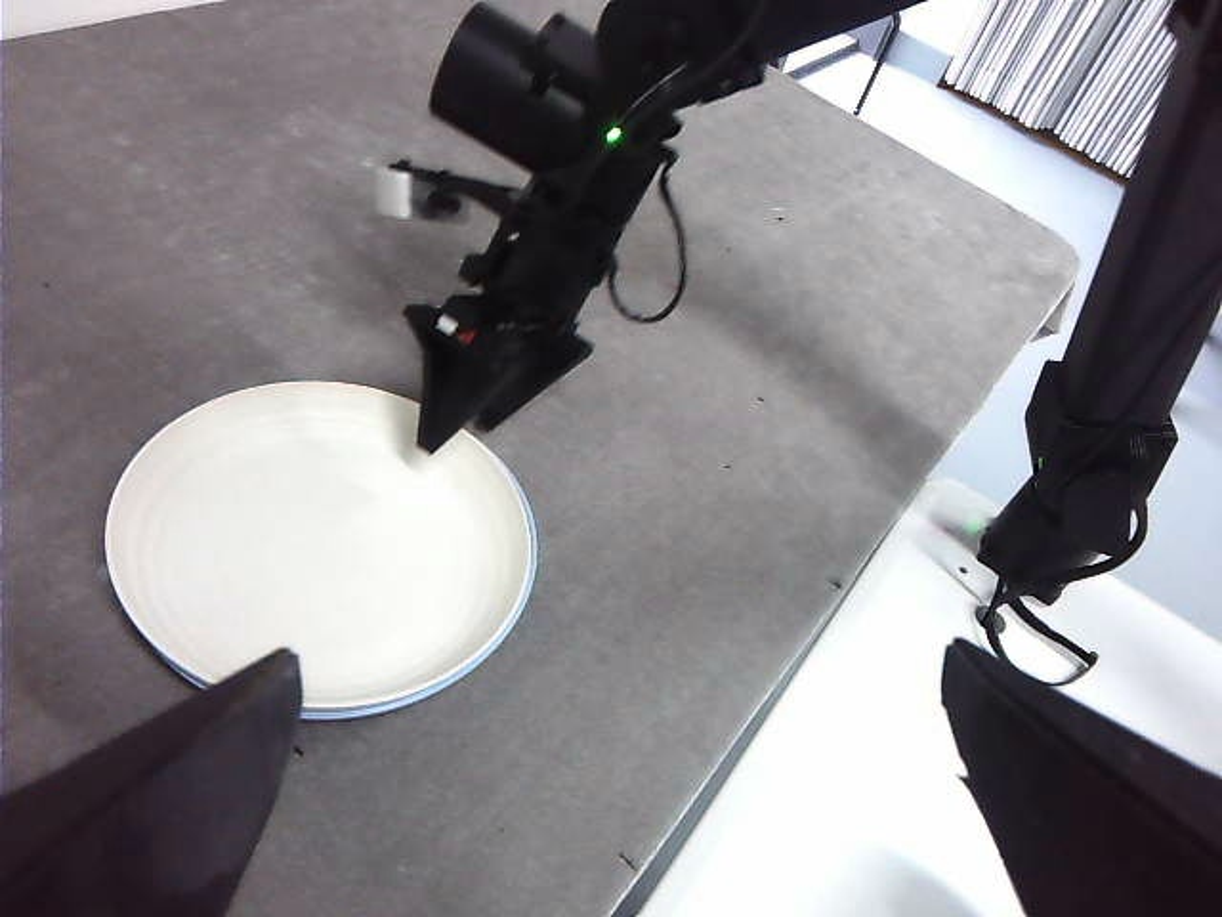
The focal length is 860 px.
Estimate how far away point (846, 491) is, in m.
0.603
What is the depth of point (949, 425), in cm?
68.2
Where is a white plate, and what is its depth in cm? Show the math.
Position in the image: (287, 516)
Endpoints: (118, 484), (519, 609)
Size in the image = sqrt((519 - 118)**2 + (609 - 484)**2) = 420 px
True size ~ 21.7 cm
Distance = focal length * true size / size in the image = 860 * 21.7 / 420 = 44.4 cm
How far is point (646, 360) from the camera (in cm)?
64.2
